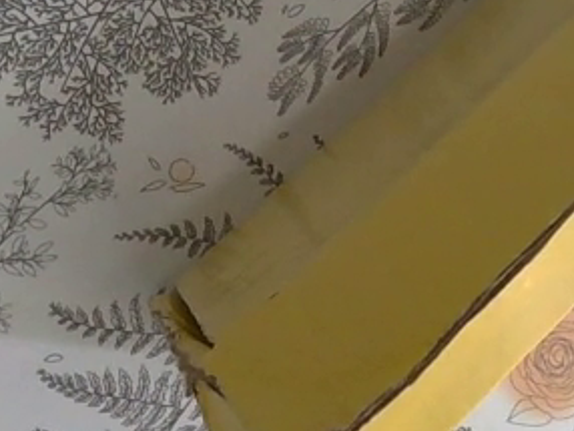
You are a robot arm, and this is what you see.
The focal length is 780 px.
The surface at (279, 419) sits 9.7 cm from the camera.
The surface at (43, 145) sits 23.0 cm from the camera.
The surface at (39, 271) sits 23.1 cm from the camera.
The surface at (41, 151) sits 23.0 cm from the camera.
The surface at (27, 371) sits 23.1 cm from the camera.
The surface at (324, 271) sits 11.3 cm from the camera.
